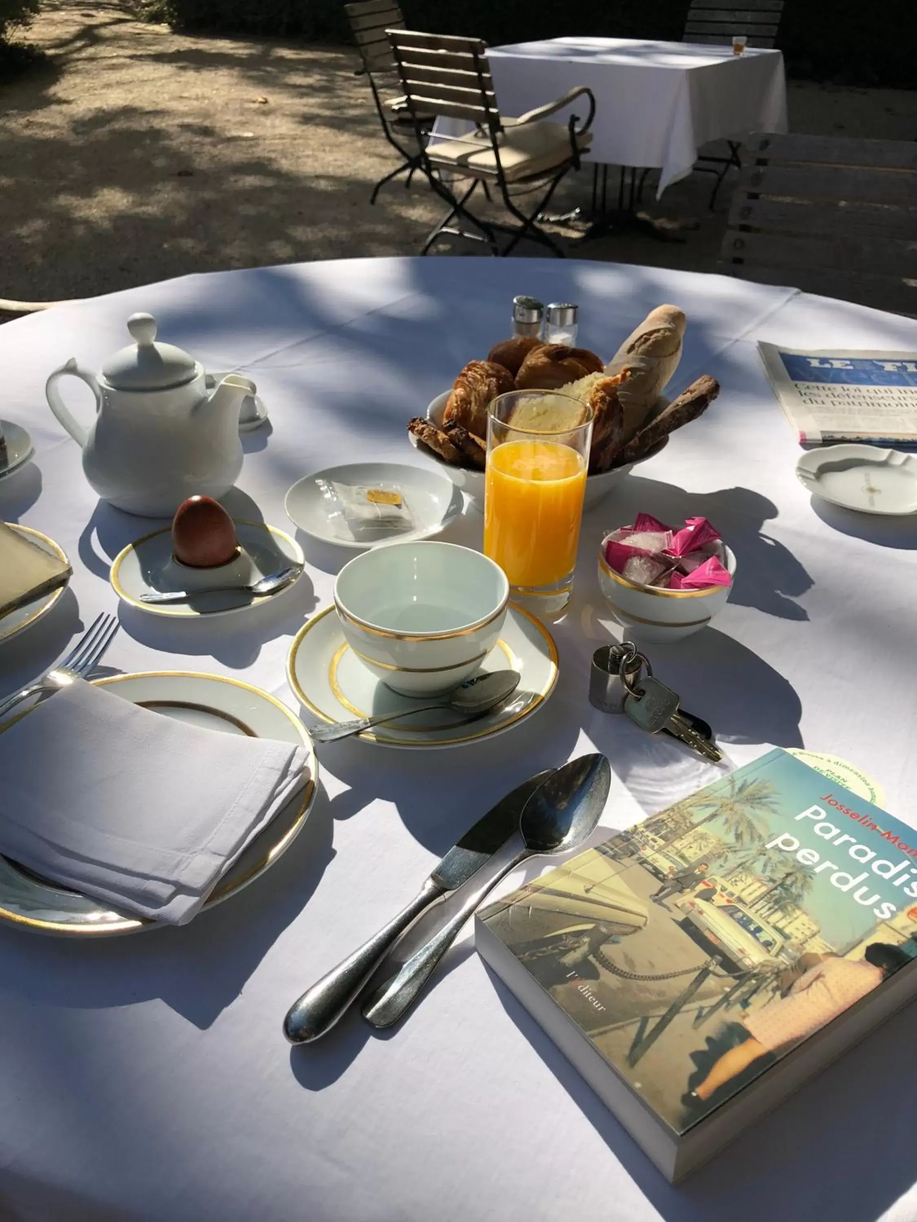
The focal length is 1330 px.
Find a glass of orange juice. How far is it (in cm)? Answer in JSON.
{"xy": [536, 493], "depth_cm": 85.5}
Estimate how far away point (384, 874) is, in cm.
69.5
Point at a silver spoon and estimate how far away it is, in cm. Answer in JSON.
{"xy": [539, 837], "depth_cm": 69.7}
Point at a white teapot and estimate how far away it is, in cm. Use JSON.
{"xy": [155, 427], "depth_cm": 93.3}
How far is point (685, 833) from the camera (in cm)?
67.5
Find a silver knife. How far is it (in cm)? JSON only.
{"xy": [379, 945], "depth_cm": 64.7}
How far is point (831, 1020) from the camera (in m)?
0.593
